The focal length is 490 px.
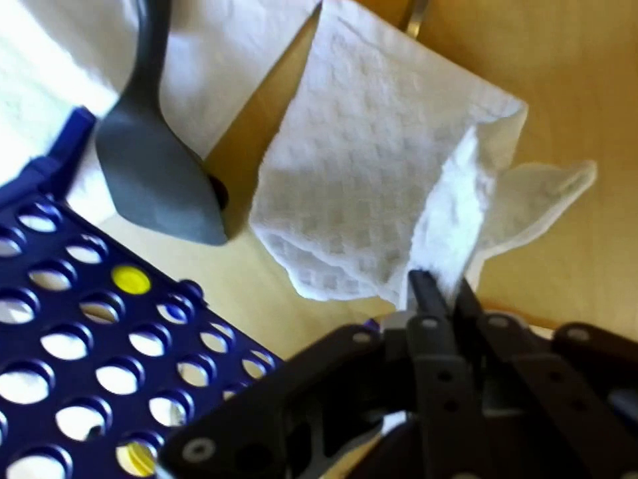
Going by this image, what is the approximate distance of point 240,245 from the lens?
1.279ft

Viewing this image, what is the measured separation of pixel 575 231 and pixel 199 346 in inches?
10.24

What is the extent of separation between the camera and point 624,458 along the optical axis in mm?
70

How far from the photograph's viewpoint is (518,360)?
102 millimetres

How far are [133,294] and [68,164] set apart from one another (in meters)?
0.117

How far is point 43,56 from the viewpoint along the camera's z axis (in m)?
0.334

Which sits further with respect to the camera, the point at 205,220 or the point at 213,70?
the point at 205,220

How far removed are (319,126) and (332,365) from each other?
8.42 inches

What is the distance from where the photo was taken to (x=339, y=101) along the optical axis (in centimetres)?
28.7

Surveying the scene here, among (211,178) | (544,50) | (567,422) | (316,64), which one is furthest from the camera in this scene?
(211,178)

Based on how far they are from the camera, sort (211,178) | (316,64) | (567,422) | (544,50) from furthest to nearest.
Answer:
(211,178) → (316,64) → (544,50) → (567,422)

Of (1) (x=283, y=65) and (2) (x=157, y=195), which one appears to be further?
(2) (x=157, y=195)

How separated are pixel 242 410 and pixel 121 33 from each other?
0.296 meters

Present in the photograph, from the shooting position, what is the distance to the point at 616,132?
26.8 cm

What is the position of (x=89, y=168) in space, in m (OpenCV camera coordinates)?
(-0.173, -0.054, 0.384)

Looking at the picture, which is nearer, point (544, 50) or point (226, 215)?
point (544, 50)

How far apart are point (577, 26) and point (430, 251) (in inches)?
7.11

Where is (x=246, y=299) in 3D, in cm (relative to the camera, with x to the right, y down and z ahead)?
(-6.1, 5.1, 41.5)

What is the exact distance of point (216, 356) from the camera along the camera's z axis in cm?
34.0

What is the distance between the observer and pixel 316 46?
29.2 cm

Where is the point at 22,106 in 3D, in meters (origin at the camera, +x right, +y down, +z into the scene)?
(-0.214, -0.096, 0.370)

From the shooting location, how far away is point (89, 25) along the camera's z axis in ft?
1.018

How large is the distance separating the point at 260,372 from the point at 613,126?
28.0 cm
